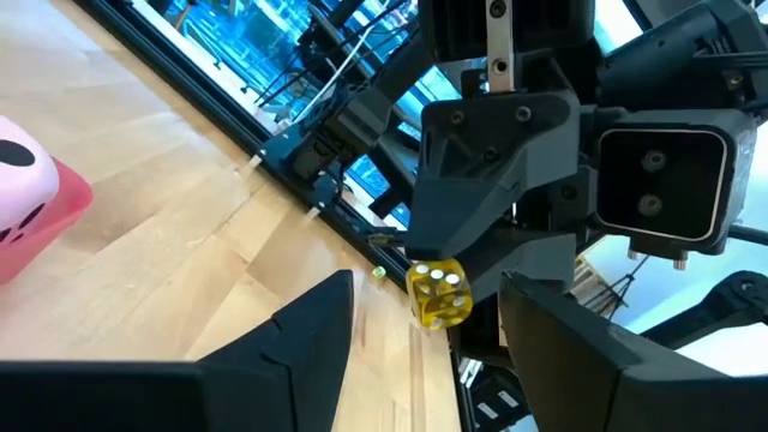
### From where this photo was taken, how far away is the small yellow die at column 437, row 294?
about 10.3 cm

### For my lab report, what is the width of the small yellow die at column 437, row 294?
about 1.7 cm

